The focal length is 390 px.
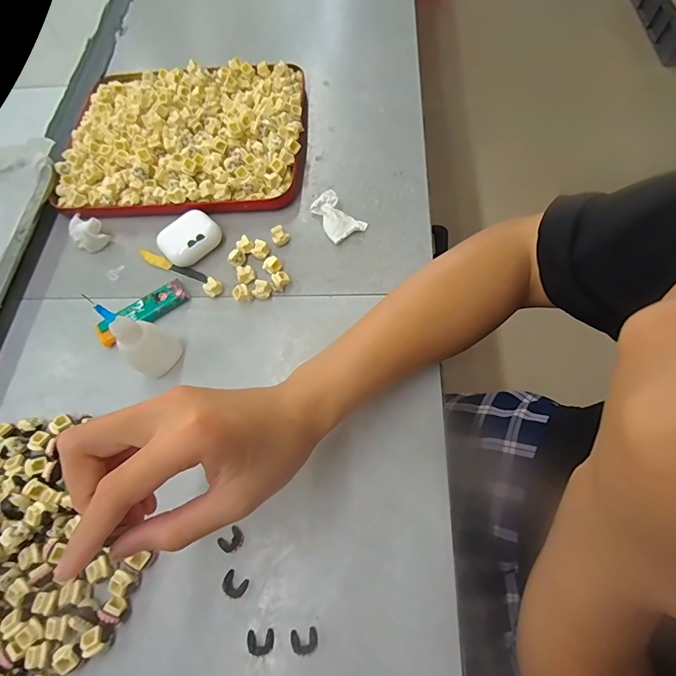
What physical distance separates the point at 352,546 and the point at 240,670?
95mm

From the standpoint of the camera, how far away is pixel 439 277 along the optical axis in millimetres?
276

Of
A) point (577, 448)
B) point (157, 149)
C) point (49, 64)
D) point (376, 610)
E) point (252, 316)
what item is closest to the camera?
point (376, 610)

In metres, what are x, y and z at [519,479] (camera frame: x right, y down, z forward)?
(0.199, 0.156, 0.430)

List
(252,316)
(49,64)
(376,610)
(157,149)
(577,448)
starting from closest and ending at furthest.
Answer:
1. (376,610)
2. (252,316)
3. (157,149)
4. (577,448)
5. (49,64)

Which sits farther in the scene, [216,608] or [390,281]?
[390,281]

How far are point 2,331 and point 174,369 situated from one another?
169 mm

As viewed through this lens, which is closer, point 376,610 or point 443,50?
point 376,610

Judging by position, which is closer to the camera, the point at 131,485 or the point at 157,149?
the point at 131,485

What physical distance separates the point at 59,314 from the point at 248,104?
10.99 inches

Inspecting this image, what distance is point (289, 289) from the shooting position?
1.133ft

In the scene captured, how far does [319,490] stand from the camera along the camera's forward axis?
0.906 feet

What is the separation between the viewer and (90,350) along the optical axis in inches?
13.29

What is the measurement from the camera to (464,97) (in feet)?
6.050

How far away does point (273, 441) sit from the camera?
205 millimetres

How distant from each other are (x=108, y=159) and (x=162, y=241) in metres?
0.114

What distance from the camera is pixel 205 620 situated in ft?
0.820

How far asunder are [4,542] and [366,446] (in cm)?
24.5

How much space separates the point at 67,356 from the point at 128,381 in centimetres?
6.9

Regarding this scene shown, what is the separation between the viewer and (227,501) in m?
0.191

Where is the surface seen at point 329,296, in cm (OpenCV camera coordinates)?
(-0.7, -3.6, 33.9)

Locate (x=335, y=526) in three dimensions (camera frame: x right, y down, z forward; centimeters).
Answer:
(-0.2, 12.8, 26.7)

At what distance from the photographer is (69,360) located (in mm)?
337
